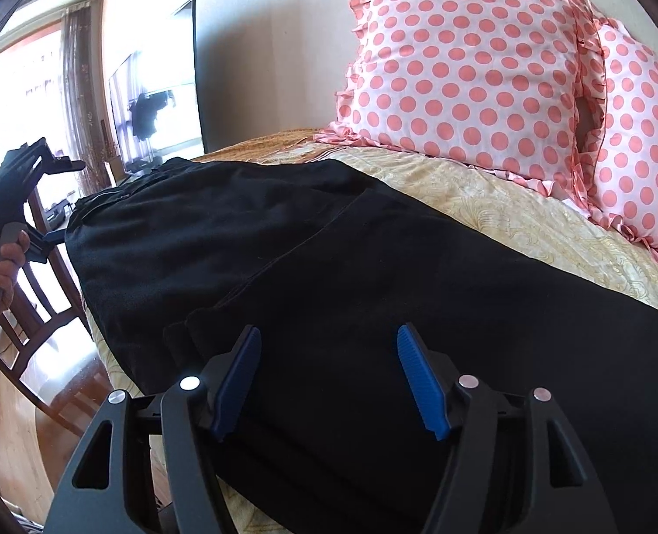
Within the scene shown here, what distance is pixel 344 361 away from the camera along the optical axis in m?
0.116

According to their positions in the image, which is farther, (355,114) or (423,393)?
(355,114)

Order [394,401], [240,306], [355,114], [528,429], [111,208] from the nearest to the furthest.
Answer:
[528,429] < [394,401] < [240,306] < [111,208] < [355,114]

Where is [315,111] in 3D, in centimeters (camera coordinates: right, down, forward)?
(-3.7, -41.8, 63.8)

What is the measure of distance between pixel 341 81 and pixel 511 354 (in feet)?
2.185

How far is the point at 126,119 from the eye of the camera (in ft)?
6.866

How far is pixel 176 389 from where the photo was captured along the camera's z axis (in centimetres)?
6.4

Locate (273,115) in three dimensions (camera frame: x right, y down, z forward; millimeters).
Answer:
(-169, -463, 723)

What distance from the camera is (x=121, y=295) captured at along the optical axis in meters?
0.140

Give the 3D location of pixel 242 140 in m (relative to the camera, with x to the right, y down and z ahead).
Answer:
(-0.307, -0.446, 0.847)

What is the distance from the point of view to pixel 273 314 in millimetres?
134

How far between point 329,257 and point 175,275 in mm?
103

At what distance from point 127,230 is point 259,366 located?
0.637ft

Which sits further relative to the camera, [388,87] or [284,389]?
[388,87]

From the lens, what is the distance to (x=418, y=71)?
34.4 centimetres

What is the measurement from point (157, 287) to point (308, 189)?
0.151m

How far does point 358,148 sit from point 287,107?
15.52 inches

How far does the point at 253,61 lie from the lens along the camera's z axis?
64.1 cm

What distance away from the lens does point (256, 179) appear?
25.8cm

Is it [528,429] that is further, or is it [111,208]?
[111,208]

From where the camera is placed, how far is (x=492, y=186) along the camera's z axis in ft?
0.983

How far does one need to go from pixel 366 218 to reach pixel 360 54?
1.713 ft

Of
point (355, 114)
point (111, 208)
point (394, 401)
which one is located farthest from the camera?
point (355, 114)
